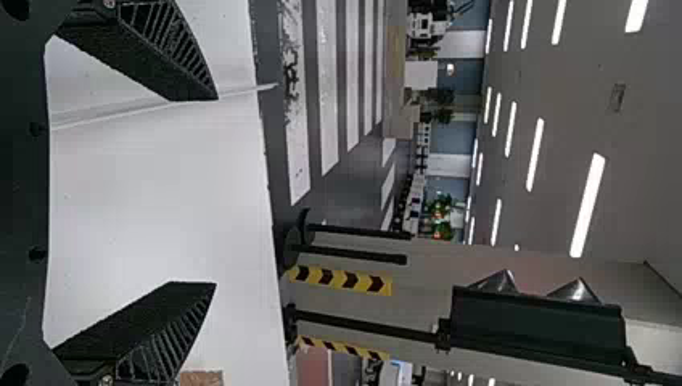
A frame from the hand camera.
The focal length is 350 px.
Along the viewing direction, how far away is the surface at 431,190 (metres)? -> Looks like 14.690 m.
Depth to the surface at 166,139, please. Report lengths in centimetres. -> 38.7 cm from the camera.
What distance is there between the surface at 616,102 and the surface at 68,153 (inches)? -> Somewhere around 167.0 in.
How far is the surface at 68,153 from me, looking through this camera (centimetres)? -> It's about 28.5 cm away.
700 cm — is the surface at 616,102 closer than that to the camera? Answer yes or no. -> yes
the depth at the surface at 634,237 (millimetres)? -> Roughly 2876 mm from the viewpoint.
